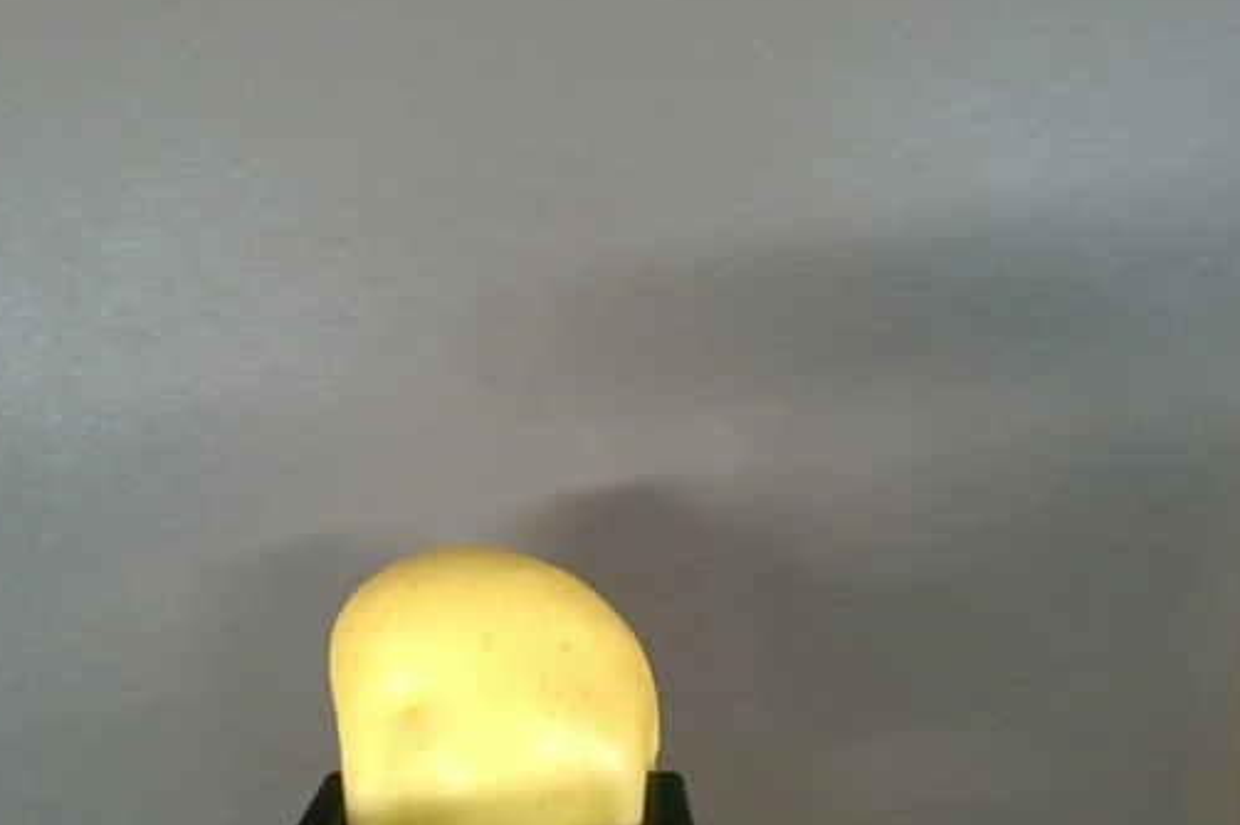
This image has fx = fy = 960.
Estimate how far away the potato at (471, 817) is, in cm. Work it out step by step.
Physical span: about 4.4 cm
Opposite edges: (347, 817), (643, 817)
Apparent span = 643 - 347 = 296 px
Distance = focal length * physical span / apparent span = 960 * 4.4 / 296 = 14.3 cm
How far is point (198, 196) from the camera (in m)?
0.201
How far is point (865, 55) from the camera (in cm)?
19.4
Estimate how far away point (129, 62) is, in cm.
19.6
